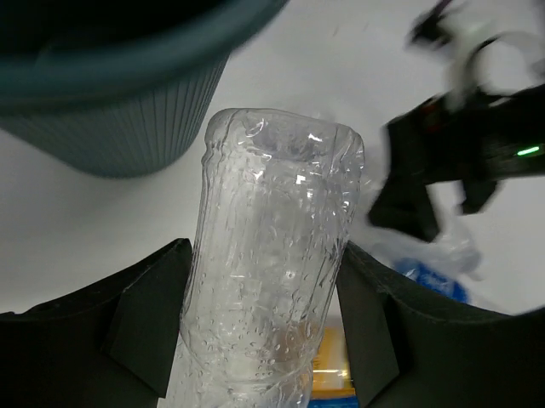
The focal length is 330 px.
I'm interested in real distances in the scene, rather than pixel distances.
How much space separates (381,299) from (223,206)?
0.202 ft

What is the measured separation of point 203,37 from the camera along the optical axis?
0.387ft

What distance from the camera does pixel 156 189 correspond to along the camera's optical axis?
341mm

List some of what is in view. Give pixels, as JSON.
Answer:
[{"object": "bin", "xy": [111, 111]}, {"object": "clear bottle", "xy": [274, 170]}]

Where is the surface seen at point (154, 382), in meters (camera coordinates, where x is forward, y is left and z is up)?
(0.103, 0.037, -0.054)

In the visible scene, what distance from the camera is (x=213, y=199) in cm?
11.9

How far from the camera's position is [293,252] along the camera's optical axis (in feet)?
0.401

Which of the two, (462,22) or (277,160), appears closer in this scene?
(277,160)

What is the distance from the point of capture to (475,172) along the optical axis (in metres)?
0.242

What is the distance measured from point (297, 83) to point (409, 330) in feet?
1.266

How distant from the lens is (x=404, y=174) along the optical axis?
0.828 feet

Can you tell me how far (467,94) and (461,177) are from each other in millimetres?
59

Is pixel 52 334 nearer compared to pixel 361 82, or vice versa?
pixel 52 334

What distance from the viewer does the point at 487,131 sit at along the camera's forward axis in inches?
8.94

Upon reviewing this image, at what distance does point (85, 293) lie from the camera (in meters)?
0.086

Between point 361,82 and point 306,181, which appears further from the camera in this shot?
point 361,82

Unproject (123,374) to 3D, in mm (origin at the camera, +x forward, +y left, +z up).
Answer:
(82, 38, -41)

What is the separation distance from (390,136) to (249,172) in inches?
6.68
